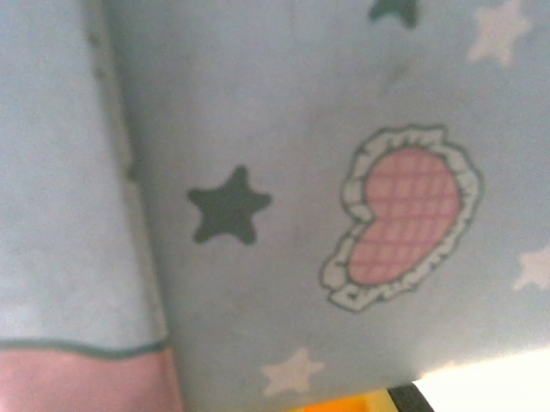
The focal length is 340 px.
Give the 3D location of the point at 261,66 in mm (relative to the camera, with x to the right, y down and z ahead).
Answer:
(-2, -19, 44)

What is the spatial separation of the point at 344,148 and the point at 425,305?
3.3 cm

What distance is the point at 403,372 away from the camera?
61 mm

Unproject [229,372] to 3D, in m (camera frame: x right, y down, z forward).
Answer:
(-0.007, 0.027, 0.055)

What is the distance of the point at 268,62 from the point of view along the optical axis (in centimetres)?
4.4

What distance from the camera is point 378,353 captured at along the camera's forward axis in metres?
0.059

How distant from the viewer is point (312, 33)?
4.4 cm

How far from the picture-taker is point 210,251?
52 mm

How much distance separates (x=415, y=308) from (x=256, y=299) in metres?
0.029

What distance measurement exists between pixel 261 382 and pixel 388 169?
1.60 inches

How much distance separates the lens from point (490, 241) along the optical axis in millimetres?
60

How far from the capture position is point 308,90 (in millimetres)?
46

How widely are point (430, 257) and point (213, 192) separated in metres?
0.039

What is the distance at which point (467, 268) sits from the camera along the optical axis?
0.061 m
